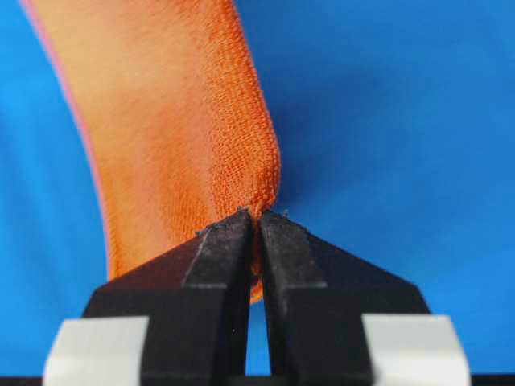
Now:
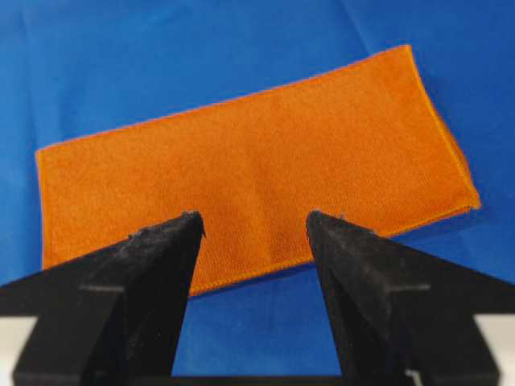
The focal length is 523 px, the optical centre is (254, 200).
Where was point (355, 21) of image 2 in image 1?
out of view
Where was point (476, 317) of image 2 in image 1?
on the gripper
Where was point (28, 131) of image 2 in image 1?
out of view
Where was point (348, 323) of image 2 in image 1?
on the gripper
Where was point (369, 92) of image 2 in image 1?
out of view
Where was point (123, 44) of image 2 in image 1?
out of view
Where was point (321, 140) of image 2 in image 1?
out of view
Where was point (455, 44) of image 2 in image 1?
out of view
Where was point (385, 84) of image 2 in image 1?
out of view
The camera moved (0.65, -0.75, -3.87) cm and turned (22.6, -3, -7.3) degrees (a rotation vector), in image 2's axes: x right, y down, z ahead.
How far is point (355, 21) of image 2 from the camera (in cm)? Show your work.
In image 1: out of view, so can't triangulate
Depth ≈ 43.7 cm
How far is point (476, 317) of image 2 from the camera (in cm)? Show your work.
In image 1: it moves with the camera, so can't triangulate
Depth ≈ 7.8 cm
